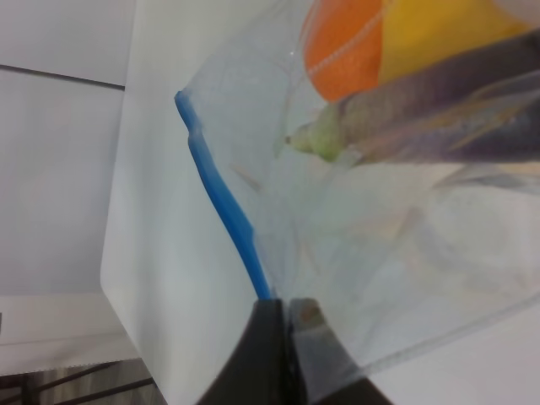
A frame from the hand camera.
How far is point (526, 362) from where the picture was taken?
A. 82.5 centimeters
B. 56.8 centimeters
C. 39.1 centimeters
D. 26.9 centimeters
D. 26.9 centimeters
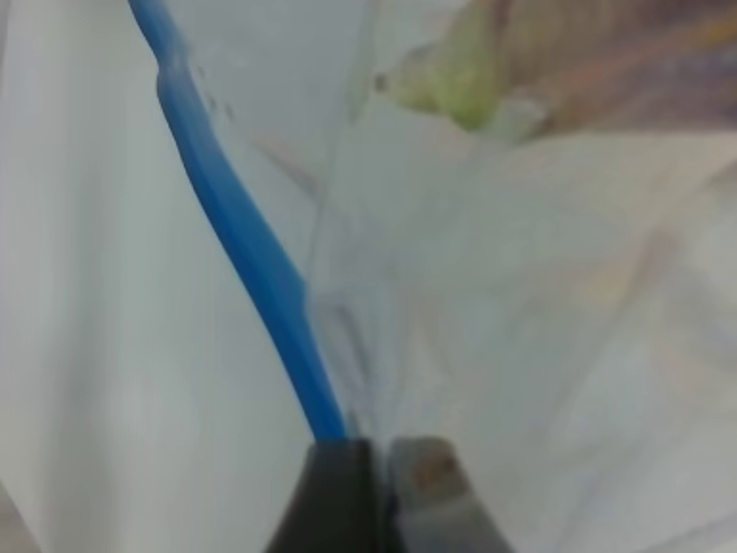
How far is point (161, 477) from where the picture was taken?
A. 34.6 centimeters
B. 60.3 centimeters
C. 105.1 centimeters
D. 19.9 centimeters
B. 60.3 centimeters
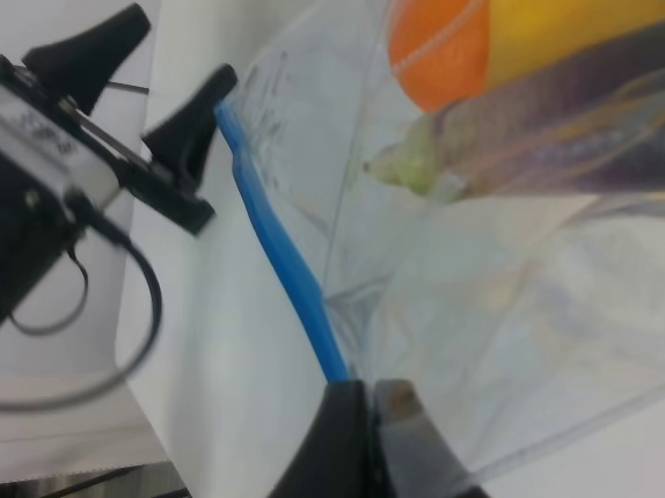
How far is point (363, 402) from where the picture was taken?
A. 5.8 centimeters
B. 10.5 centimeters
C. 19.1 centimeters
B. 10.5 centimeters
